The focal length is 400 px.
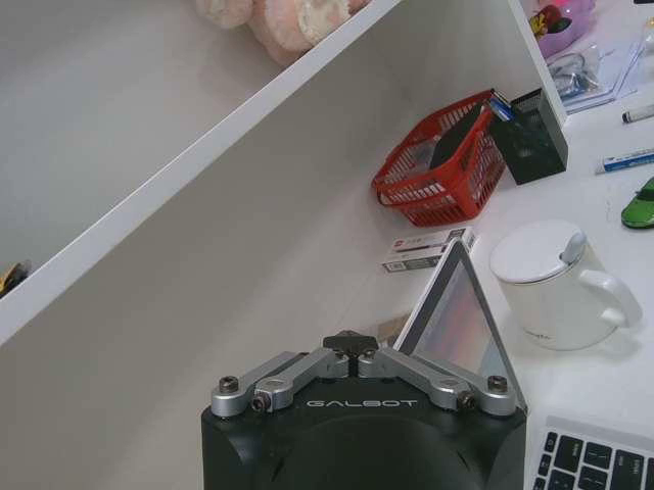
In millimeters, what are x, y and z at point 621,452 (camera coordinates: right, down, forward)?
(213, 147, 286)

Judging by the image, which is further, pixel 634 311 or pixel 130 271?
pixel 130 271

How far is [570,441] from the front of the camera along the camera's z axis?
1.021ft

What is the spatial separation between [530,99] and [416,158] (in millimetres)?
233

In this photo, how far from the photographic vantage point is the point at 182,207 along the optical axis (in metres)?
0.503

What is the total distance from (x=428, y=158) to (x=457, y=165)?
179mm

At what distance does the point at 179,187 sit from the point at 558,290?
308 mm

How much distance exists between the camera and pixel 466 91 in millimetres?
717

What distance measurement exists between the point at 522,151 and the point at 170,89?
0.498 m

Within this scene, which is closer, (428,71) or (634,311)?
(634,311)

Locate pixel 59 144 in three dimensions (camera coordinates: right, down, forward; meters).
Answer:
(-0.288, -0.113, 0.427)

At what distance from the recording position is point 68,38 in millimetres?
439

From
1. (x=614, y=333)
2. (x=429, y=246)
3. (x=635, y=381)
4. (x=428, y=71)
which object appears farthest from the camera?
(x=428, y=71)

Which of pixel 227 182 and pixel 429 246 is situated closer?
pixel 227 182

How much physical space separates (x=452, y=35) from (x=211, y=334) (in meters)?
0.607

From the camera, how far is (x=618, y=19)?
87.8cm

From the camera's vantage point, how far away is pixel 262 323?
561mm

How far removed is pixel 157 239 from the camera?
0.482 metres

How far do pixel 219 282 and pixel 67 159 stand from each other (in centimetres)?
22.0

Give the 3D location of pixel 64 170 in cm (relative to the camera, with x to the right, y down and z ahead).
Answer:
(-28.3, -8.5, 42.8)

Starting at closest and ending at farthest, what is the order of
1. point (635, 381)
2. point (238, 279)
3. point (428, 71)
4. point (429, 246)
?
point (635, 381) → point (238, 279) → point (429, 246) → point (428, 71)

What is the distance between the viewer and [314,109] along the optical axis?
2.130ft

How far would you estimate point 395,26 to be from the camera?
704mm
